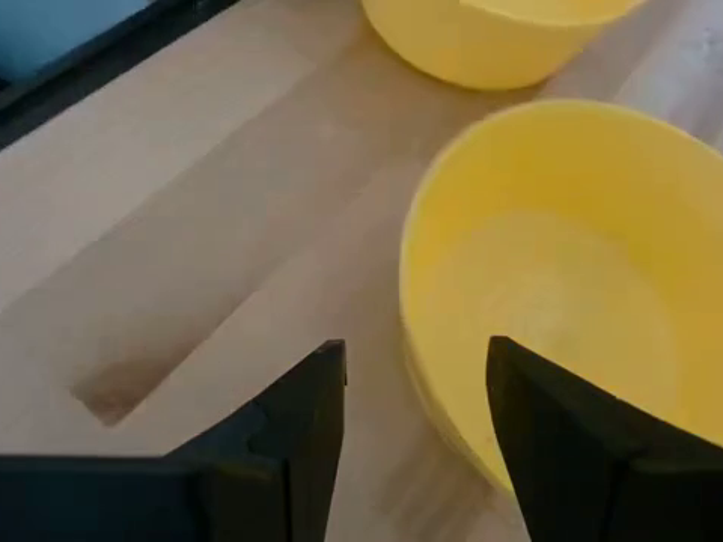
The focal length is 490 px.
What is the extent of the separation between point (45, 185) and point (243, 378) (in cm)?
8.7

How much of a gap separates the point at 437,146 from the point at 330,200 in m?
0.048

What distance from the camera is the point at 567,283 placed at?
165 mm

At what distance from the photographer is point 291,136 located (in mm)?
174

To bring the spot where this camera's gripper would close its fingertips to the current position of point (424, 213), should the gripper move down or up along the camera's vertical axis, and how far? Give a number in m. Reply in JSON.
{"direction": "up", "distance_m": 0.034}

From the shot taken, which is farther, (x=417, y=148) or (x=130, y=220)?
(x=417, y=148)

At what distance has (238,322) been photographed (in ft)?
0.478

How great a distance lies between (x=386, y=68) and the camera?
0.194m

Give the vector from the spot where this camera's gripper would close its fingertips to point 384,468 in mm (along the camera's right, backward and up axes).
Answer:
(-5, -28, -37)

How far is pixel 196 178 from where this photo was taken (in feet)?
0.530

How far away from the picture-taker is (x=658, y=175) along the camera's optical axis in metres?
0.146

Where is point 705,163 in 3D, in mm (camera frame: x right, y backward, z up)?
(99, -139, 31)

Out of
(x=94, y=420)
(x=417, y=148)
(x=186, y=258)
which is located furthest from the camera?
(x=417, y=148)

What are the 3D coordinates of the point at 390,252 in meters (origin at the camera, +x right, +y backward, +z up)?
(0.010, -0.163, 0.006)

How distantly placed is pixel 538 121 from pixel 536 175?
0.021 metres

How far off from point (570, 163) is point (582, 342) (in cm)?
5.8

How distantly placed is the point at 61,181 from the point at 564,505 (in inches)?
6.37

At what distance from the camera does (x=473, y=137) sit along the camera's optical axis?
0.132 metres

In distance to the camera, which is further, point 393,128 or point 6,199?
point 393,128

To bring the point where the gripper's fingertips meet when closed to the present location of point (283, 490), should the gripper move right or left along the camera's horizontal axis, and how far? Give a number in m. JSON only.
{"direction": "left", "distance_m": 0.020}

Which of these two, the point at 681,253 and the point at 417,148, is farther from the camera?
the point at 417,148

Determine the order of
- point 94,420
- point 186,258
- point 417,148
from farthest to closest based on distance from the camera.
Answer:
point 417,148 → point 186,258 → point 94,420

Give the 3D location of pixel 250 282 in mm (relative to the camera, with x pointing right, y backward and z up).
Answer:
(-34, -151, -3)

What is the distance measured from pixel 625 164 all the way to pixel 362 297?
0.297 feet

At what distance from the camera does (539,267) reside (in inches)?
6.52

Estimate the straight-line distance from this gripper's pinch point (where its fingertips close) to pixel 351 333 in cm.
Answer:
4.4

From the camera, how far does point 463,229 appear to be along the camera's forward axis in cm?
15.8
